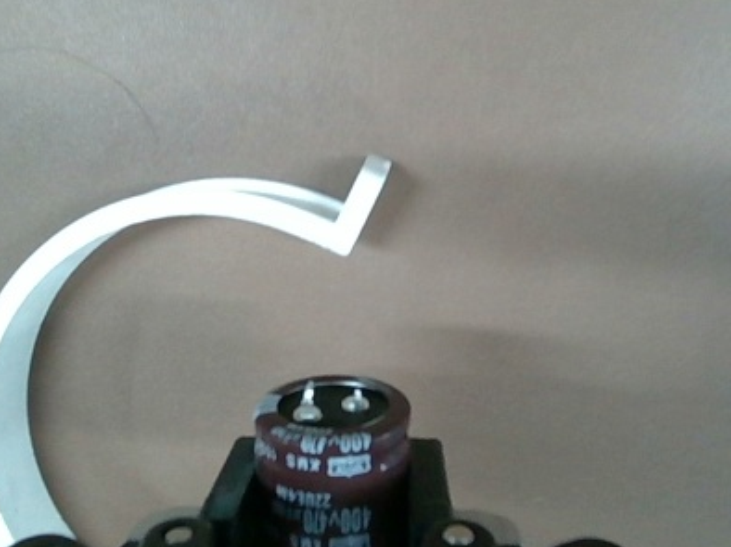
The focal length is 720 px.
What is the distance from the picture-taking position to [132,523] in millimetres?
255

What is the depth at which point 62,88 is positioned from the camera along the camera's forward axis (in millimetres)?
226

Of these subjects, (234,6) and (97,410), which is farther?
(97,410)

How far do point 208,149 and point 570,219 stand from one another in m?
0.115

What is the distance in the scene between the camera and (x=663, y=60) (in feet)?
0.686

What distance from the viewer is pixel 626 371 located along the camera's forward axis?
23.0 cm

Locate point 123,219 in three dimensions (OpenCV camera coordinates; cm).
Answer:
(-6.9, -1.6, 20.7)

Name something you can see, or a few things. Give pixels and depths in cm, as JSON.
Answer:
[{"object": "dark brown cylindrical capacitor", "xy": [329, 477], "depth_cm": 12.8}]

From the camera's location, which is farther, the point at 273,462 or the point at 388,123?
the point at 388,123

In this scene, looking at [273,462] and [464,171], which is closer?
[273,462]

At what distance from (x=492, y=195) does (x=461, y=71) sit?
0.039 meters

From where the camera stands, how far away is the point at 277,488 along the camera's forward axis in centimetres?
13.4

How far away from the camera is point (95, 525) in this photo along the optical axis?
25.6cm

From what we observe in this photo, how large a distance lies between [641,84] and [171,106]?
0.473 feet

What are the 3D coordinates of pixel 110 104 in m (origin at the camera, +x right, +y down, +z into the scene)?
(-0.080, -0.053, 0.225)

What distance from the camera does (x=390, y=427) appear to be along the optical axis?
133 millimetres

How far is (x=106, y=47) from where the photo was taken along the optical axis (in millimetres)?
222

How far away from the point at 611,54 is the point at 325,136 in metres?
0.090
